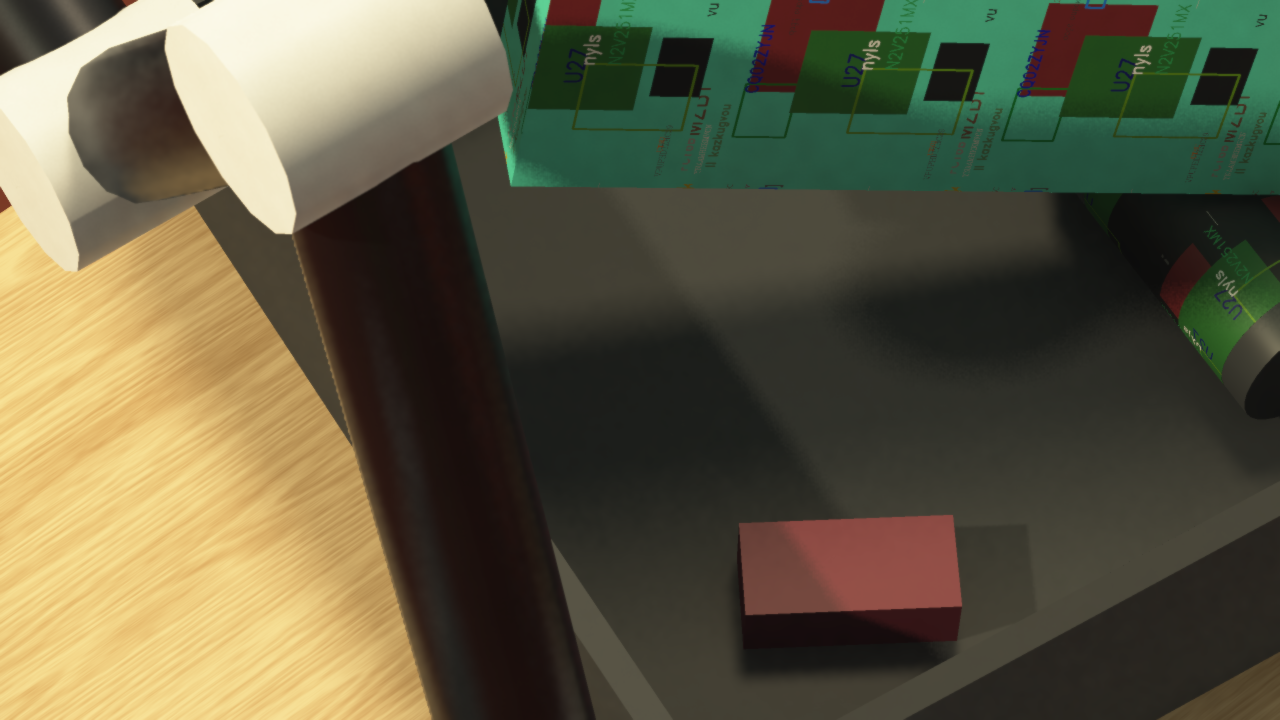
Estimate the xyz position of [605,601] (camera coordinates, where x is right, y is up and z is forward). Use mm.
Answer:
(-13, -91, 1724)

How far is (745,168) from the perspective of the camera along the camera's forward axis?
5.527 ft

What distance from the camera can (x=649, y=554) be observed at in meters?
1.735

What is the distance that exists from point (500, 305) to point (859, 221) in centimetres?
14.7

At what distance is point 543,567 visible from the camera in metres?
1.403

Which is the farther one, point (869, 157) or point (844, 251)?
point (844, 251)

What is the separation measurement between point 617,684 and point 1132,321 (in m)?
0.321

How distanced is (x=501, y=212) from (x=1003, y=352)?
206 mm

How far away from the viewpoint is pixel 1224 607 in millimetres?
1652

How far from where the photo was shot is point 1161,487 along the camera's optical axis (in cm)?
175.2

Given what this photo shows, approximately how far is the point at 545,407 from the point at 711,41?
7.81 inches

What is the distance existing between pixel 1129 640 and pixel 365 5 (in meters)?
0.494

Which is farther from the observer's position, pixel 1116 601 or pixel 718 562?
pixel 718 562

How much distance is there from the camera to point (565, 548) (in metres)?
1.736

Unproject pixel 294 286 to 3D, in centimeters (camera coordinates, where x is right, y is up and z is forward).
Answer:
(-13.0, 2.8, 172.6)

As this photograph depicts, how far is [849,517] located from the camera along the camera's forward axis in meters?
1.744

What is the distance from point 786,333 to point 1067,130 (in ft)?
0.508

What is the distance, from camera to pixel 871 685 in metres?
1.706

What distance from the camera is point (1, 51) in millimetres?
1473

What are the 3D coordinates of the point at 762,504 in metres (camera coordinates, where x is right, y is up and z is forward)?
(0.047, -0.055, 1.746)
